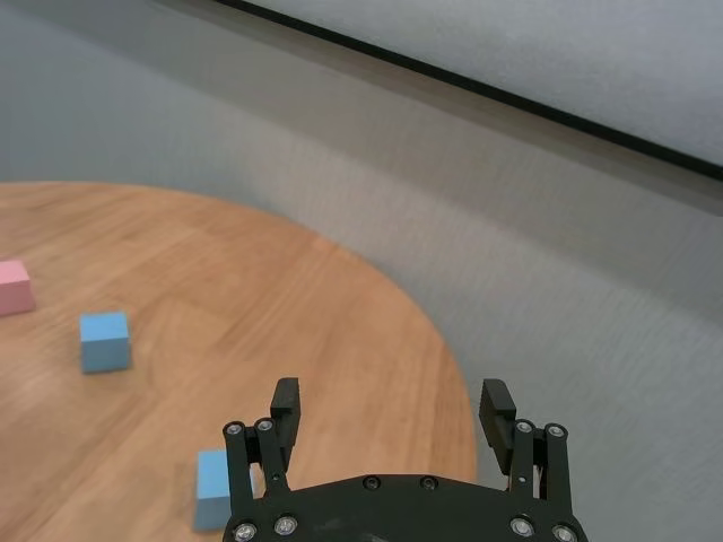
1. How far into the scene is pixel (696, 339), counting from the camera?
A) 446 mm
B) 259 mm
A)
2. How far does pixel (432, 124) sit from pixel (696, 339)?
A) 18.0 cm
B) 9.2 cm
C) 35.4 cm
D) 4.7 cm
C)
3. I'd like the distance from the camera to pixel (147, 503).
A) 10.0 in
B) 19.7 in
A)
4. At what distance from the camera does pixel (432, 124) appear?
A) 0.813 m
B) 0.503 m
B)
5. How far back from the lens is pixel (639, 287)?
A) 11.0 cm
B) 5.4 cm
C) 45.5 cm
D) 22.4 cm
C)
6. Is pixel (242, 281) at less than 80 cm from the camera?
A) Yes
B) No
A)
